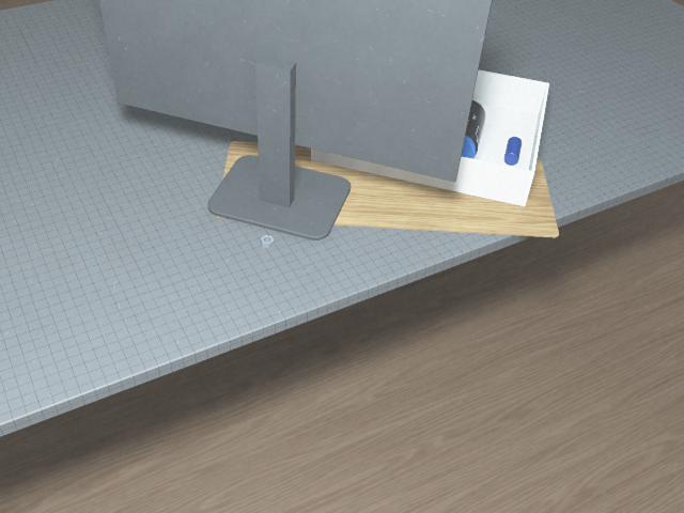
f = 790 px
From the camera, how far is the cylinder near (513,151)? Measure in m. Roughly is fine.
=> Depth: 1.5m.
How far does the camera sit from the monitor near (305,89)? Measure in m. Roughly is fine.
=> That's 1.2m.
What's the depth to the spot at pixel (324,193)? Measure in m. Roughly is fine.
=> About 1.4m from the camera.
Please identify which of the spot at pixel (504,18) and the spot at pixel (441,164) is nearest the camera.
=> The spot at pixel (441,164) is closer.
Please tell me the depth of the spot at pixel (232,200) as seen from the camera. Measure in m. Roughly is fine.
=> It's 1.4m away.
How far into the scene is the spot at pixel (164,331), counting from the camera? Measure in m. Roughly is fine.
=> Around 1.2m.
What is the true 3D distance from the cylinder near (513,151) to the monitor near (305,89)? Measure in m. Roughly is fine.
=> Straight line: 0.5m.
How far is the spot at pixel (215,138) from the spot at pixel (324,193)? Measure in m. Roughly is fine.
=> ~0.3m
